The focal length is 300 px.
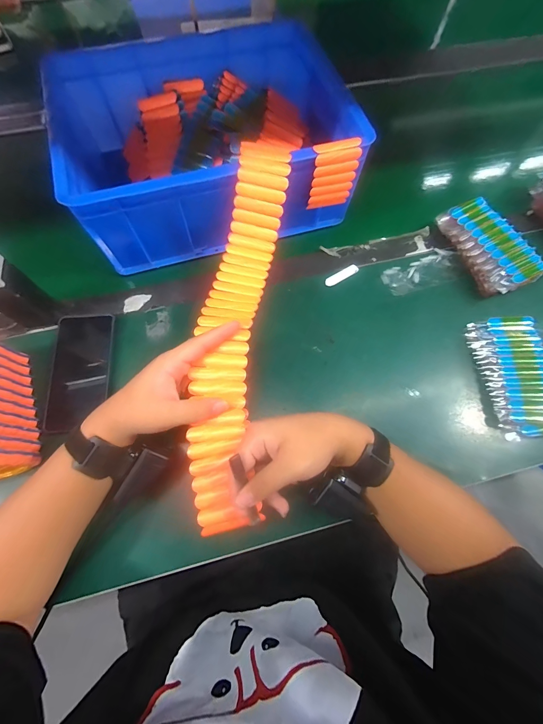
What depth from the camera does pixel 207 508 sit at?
30.1 cm

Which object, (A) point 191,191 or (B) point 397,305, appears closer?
(A) point 191,191

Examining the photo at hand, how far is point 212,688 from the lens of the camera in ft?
1.041

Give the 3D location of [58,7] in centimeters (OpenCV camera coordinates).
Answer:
(-56.4, -93.9, 80.7)

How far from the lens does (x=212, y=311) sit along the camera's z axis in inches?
14.18

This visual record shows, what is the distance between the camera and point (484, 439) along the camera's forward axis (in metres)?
0.413

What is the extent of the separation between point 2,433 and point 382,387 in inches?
18.79

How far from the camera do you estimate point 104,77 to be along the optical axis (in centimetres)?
47.5

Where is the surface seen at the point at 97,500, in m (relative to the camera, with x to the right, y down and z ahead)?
(-0.195, 0.156, 0.342)

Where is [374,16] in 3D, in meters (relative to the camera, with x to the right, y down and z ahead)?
(0.303, -1.018, 0.897)

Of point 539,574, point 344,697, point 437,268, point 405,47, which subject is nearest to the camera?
point 344,697

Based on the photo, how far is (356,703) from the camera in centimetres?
23.3

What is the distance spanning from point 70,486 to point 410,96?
1.604 meters

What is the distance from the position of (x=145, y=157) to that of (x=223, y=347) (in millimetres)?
404

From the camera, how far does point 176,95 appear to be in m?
0.487

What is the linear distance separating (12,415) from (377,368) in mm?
479

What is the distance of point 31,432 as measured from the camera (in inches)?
15.09

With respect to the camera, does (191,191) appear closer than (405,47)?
Yes

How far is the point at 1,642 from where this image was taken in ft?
0.898

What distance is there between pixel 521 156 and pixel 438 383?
1952mm

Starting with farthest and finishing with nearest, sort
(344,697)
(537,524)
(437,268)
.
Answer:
(537,524) → (437,268) → (344,697)

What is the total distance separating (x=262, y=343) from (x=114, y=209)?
10.14 inches
